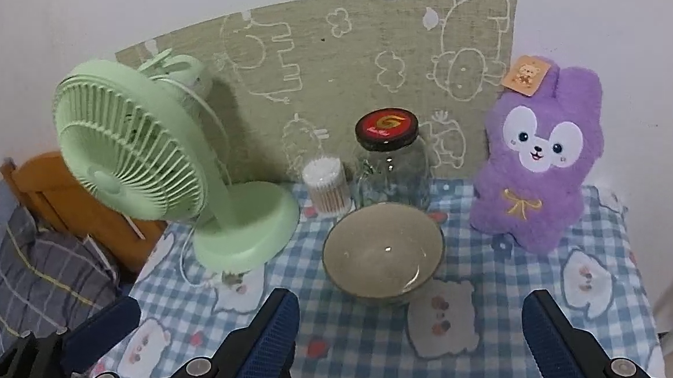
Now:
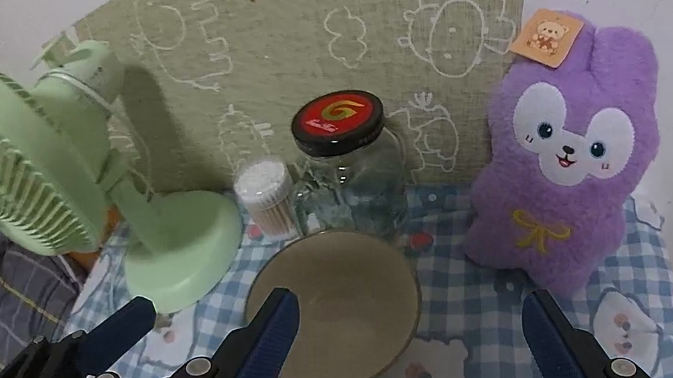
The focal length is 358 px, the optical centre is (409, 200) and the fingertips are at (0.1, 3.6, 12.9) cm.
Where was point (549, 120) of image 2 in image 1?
[526, 129]
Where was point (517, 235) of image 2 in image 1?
[506, 206]
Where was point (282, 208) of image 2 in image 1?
[337, 192]
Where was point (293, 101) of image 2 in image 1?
[347, 114]
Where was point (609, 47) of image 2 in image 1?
[568, 81]
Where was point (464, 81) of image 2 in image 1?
[470, 104]
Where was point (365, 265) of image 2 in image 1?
[405, 226]
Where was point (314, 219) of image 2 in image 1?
[366, 197]
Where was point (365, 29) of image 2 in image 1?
[404, 66]
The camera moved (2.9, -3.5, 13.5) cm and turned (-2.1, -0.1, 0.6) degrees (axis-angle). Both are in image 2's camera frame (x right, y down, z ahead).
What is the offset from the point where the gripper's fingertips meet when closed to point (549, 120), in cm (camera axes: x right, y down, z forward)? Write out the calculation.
Same point in image 1: (526, 129)
Lens distortion: too large to triangulate
Depth by eye ≈ 22.9 cm
Right of the camera ≈ 9.7 cm
Down from the camera ≈ -5.6 cm
From the fingertips = (right, down, depth) - fingertips = (9.7, -5.6, 22.9) - (0.1, 3.6, 12.9) = (9.6, -9.2, 10.0) cm
Would closing now pinch that exact spot? no
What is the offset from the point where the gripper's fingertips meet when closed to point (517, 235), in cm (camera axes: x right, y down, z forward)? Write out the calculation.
Same point in image 1: (506, 206)
Lens distortion: small
Without the rotation = (506, 206) rotated by (2.1, 0.1, -0.6) degrees = (507, 192)
Shift in y = 192 - 235 = -43 px
Pixels from centre = 192 - 200 = -8 px
Depth = (focal length * move down - pixels from centre * move ahead) / shift = (358 * (-3.5) - (-8) * 13.5) / (-43) = (-1253 - (-108)) / (-43) = -1145 / (-43) = 26.6 cm
Right of the camera ≈ 8.3 cm
Down from the camera ≈ 2.6 cm
From the fingertips = (right, down, depth) - fingertips = (8.3, 2.6, 26.6) - (0.1, 3.6, 12.9) = (8.2, -1.0, 13.7) cm
Would closing now pinch that exact spot? no
